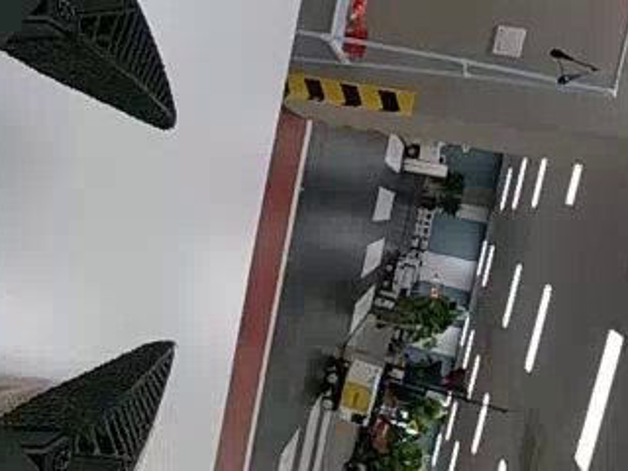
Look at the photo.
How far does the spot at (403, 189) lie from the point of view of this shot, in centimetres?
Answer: The camera is 938.1 centimetres from the spot at (403, 189).
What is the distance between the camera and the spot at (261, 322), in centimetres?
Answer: The depth is 330.1 centimetres.
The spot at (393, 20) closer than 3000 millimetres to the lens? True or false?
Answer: True
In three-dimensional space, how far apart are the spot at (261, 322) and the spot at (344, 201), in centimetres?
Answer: I get 197.5 centimetres.
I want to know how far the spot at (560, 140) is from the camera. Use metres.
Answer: Somewhere near 1.941 metres.
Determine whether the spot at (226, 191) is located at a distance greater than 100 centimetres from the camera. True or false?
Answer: False
